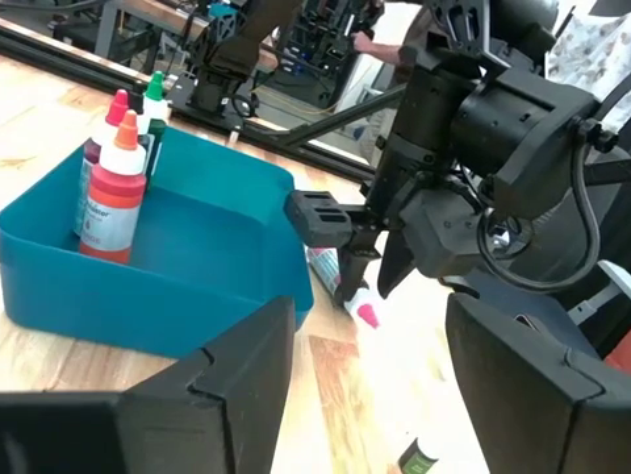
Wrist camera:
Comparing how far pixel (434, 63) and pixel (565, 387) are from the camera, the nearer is pixel (565, 387).
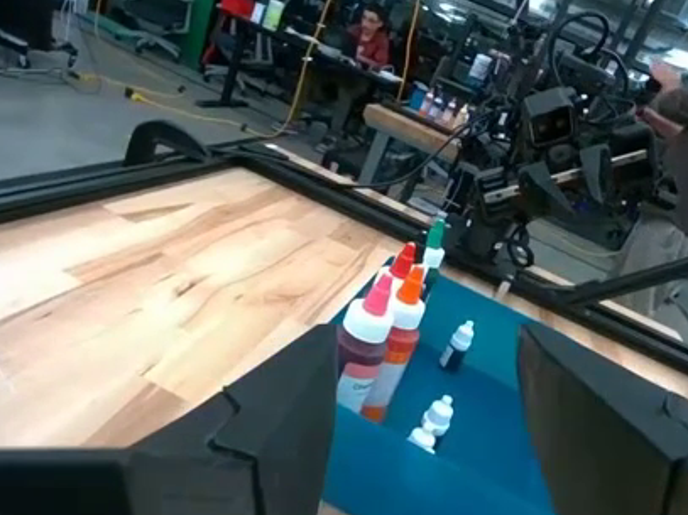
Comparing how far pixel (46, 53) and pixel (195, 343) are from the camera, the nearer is pixel (195, 343).
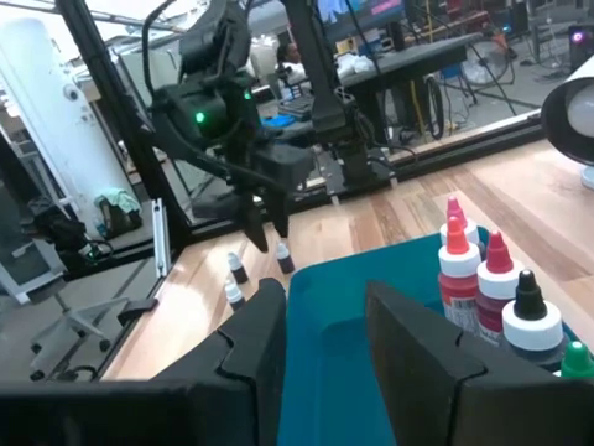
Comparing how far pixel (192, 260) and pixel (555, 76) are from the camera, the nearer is pixel (192, 260).
